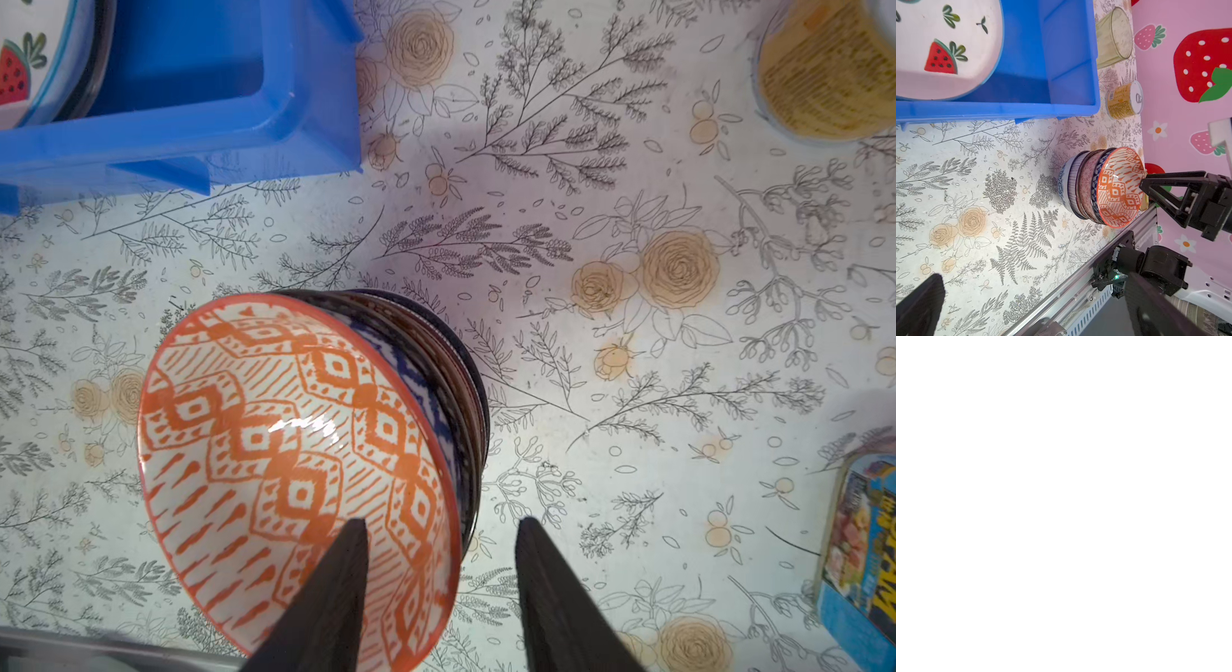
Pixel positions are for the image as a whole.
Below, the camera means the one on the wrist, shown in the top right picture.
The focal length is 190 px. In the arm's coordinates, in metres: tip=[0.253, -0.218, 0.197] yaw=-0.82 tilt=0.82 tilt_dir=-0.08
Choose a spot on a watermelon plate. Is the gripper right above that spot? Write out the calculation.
Watermelon plate: pixel (897, 46)
Spot straight below the gripper: (941, 225)
Offset right in the picture ≈ -0.053 m
Offset up in the picture ≈ 0.174 m
Picture right, in the arm's axes = (cos(yaw), sin(yaw)) = (cos(-0.82), sin(-0.82)) = (0.682, -0.731)
Picture up, in the arm's axes = (-sin(yaw), cos(yaw)) = (0.731, 0.682)
Move = offset right × picture right + offset up × picture up = -0.053 × (0.682, -0.731) + 0.174 × (0.731, 0.682) = (0.091, 0.157) m
Goal = tip + move = (0.253, -0.218) + (0.091, 0.157) = (0.344, -0.061) m
Distance to move = √(0.091² + 0.157²) = 0.181 m
Lined up (within 0.02 m)? 0.181 ≥ 0.02, so no
